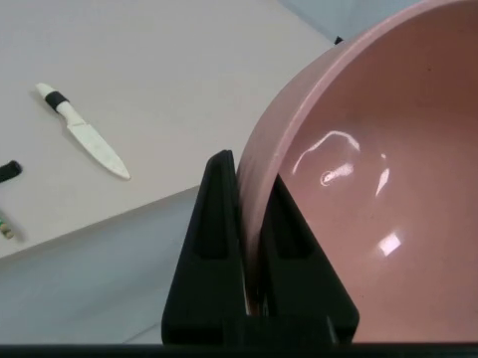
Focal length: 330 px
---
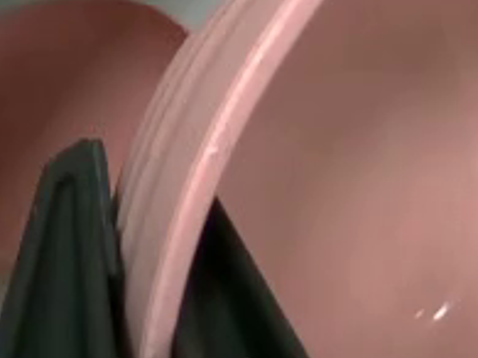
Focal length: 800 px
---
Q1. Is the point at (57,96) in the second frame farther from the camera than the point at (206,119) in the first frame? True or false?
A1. False.

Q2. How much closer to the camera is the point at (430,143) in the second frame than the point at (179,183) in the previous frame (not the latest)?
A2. 0.232 m.

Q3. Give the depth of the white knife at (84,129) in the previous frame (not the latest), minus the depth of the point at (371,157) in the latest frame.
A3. 0.236 m.

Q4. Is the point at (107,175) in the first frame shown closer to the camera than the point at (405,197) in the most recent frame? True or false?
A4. False.

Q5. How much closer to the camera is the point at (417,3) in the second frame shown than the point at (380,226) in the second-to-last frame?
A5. 0.026 m.

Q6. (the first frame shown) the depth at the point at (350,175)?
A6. About 0.175 m.

